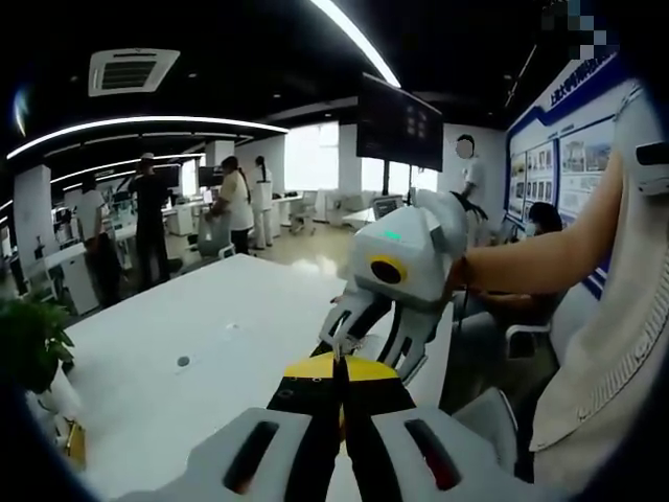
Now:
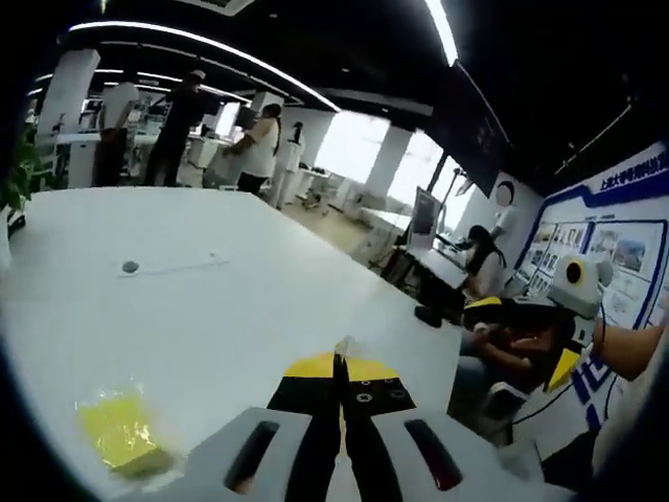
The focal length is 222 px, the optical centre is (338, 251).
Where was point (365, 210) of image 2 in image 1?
[346, 218]
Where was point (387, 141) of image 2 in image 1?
[342, 141]
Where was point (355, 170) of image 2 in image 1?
[324, 179]
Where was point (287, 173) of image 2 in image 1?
[265, 211]
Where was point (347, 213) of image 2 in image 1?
[332, 223]
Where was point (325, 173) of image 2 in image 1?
[298, 194]
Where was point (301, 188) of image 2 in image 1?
[282, 217]
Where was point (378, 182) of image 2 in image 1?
[349, 182]
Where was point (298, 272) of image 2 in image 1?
[302, 312]
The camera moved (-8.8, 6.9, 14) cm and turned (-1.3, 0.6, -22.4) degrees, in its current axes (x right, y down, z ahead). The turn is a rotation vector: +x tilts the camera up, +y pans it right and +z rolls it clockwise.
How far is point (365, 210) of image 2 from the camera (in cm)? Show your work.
Same point in image 1: (346, 218)
Lens distortion: small
Corrected for the turn = (346, 218) rotated by (1.3, -0.6, 22.4) degrees = (357, 218)
Disparity in x = 357 - 365 = -8 px, too small to triangulate
Estimated depth: about 227.3 cm
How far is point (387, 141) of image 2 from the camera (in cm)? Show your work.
Same point in image 1: (342, 141)
Lens distortion: too large to triangulate
Estimated depth: about 464.5 cm
